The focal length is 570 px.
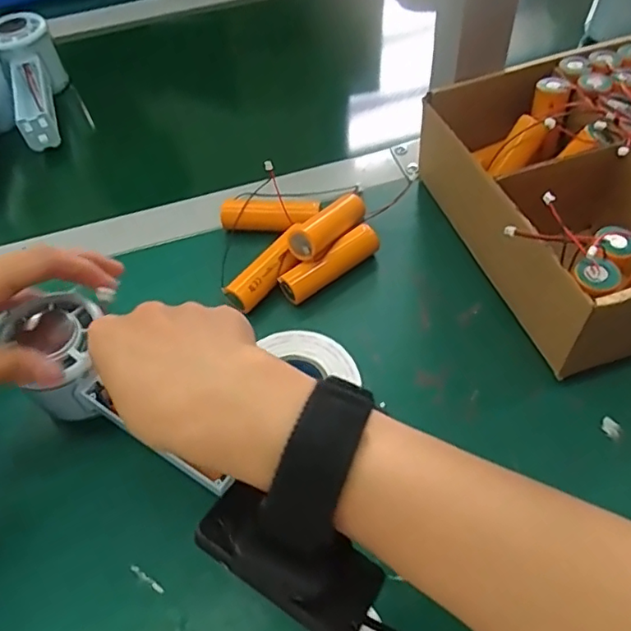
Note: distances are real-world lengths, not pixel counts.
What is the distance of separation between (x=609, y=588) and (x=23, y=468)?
12.11 inches

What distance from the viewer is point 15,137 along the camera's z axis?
0.53 metres

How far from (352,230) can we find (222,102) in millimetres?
487

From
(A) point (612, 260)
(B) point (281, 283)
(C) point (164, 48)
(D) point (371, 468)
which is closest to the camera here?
(D) point (371, 468)

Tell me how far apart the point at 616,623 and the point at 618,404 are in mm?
183

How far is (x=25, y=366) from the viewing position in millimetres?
272

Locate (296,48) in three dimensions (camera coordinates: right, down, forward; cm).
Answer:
(-2.4, -33.3, 70.8)

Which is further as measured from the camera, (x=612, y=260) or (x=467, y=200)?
(x=467, y=200)

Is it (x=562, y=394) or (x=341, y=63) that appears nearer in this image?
(x=562, y=394)

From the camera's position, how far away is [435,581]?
6.90 inches

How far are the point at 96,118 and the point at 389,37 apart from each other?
1.381ft

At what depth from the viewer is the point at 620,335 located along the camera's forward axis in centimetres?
32.7

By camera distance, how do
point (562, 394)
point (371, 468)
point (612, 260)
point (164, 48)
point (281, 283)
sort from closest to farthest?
point (371, 468), point (612, 260), point (562, 394), point (281, 283), point (164, 48)

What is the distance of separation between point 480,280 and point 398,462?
0.22 metres

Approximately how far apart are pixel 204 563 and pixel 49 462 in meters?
0.12

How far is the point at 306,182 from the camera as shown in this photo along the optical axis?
0.45 m

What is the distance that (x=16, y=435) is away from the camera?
341 millimetres

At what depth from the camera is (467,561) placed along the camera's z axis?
0.568 ft

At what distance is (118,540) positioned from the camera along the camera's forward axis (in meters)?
0.30

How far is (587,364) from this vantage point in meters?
0.33

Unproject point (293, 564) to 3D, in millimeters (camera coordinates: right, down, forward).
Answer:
(-8, 87, 198)

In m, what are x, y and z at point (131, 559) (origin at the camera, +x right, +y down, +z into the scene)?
(-0.096, 0.127, 0.295)

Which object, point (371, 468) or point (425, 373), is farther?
point (425, 373)
